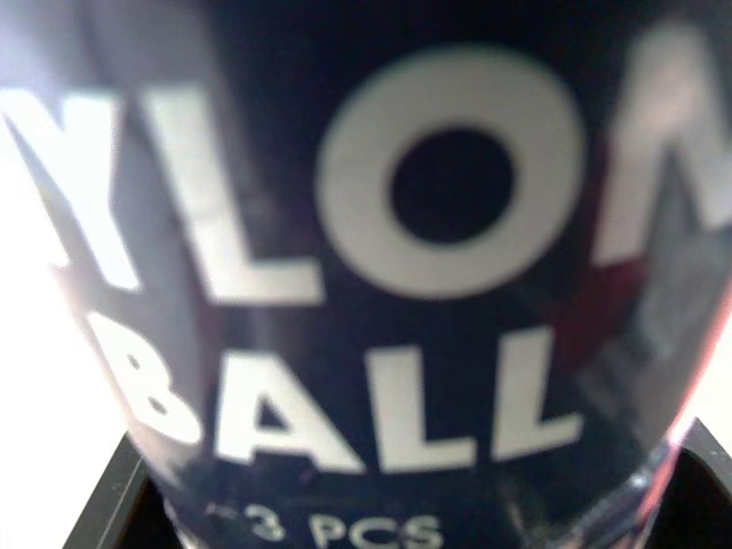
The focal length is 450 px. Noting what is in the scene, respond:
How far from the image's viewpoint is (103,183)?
38mm

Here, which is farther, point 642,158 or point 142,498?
point 142,498

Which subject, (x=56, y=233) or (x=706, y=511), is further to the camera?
(x=706, y=511)

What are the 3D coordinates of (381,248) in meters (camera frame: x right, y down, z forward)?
(0.001, -0.002, 0.036)

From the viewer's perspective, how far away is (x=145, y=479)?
0.214 feet

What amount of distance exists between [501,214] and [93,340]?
46 mm

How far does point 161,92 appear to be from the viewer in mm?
33

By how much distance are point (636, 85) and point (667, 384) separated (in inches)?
1.29

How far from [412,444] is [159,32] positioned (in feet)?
0.137

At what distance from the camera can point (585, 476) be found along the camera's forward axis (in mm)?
51

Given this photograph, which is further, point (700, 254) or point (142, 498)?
point (142, 498)

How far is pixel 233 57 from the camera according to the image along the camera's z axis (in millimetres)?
30

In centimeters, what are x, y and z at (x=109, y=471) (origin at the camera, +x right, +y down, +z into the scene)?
(-3.8, 2.9, 6.6)

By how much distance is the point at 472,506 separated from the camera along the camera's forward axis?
0.050m

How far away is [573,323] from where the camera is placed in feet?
0.131

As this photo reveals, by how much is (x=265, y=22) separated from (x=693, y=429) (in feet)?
0.265

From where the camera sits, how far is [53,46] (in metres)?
0.033

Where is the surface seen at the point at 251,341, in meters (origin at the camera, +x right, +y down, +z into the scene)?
(-0.011, 0.006, 0.042)

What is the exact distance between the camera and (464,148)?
0.033 meters

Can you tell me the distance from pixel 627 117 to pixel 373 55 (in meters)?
0.020

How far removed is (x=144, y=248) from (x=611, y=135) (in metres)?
0.040
